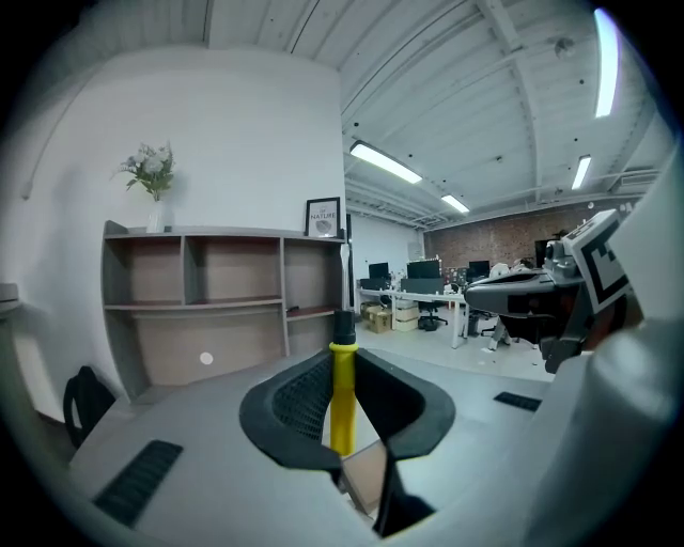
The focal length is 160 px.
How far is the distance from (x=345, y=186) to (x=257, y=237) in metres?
2.792

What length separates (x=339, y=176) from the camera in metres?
0.808

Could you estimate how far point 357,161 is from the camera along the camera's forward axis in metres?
2.107

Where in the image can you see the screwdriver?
[342, 397]

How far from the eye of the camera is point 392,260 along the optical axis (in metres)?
4.767

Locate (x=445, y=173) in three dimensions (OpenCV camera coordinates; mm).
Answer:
(1971, -1883, 2455)

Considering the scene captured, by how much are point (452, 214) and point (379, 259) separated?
270.0 centimetres

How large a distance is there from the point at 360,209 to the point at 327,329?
12.205ft

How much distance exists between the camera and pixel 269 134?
608 millimetres

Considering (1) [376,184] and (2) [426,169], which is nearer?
(2) [426,169]

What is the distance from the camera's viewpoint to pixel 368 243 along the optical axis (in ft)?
14.231

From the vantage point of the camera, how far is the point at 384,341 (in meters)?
2.610

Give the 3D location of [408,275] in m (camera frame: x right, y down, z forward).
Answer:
(1.241, 0.036, 2.812)

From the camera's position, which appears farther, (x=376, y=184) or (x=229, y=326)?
(x=376, y=184)

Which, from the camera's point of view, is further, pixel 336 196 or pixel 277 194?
pixel 336 196

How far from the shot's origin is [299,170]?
0.694 meters

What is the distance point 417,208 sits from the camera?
3862 millimetres

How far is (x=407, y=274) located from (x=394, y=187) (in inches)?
73.18
